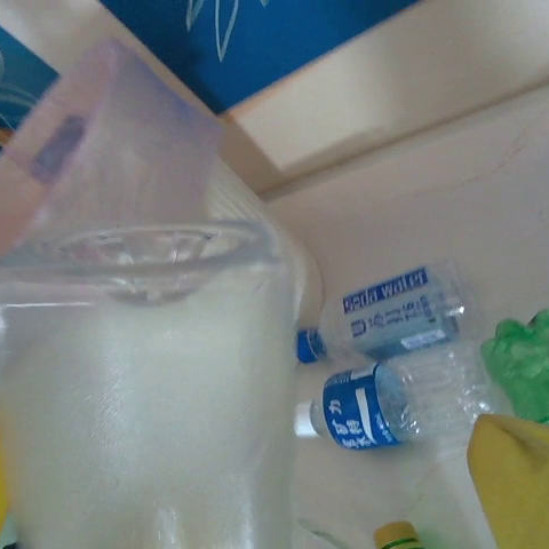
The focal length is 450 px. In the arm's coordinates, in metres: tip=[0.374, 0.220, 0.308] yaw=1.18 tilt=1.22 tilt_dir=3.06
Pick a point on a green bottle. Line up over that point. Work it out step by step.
Green bottle: at (543, 363)
Going straight down, the gripper lands: below the image
Gap right in the image ≈ 0.040 m
Gap up in the image ≈ 0.093 m
Image right, in the arm's axes = (cos(yaw), sin(yaw)) = (cos(1.18), sin(1.18)) = (0.381, 0.925)
Image up, in the arm's axes = (-sin(yaw), cos(yaw)) = (-0.925, 0.381)
Move = gap right * image right + gap up * image up = 0.040 * (0.381, 0.925) + 0.093 * (-0.925, 0.381) = (-0.071, 0.072) m
New position = tip + move = (0.374, 0.220) + (-0.071, 0.072) = (0.303, 0.292) m
Distance to move = sqrt((-0.071)^2 + 0.072^2) = 0.101 m
Lined up before moving (within 0.02 m)? 0.101 >= 0.02, so no
